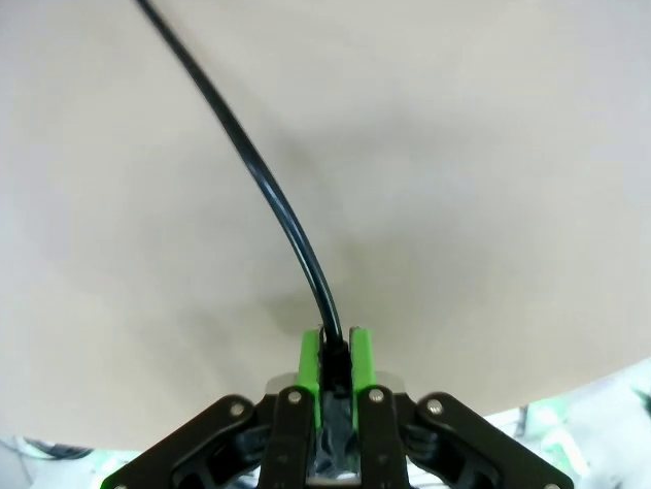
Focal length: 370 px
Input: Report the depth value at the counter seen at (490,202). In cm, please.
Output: Somewhere near 19.4cm.
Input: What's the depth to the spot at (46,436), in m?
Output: About 0.255m.
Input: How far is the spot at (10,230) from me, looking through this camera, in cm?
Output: Its depth is about 20.4cm.
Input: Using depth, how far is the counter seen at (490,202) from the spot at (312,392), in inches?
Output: About 5.8in apart.
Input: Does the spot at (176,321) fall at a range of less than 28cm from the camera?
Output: Yes.
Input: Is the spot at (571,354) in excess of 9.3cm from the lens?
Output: Yes.
